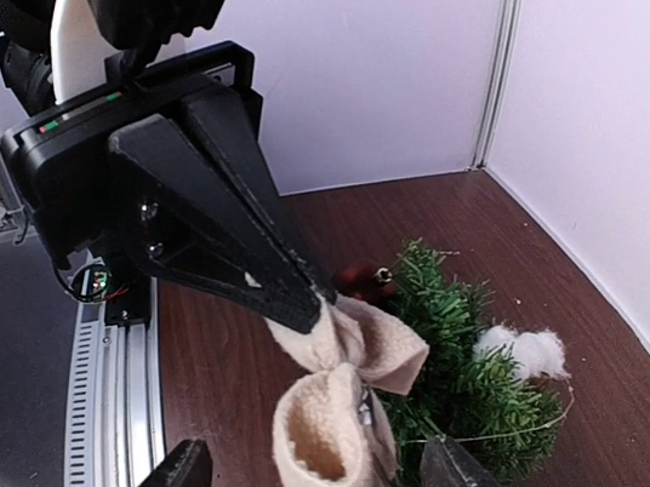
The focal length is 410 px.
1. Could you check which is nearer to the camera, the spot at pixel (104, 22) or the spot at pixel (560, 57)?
spot at pixel (104, 22)
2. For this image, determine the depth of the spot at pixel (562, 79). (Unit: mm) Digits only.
639
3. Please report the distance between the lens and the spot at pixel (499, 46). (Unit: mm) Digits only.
748
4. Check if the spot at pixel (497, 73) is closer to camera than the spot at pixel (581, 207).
No
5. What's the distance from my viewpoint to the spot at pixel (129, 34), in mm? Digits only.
83
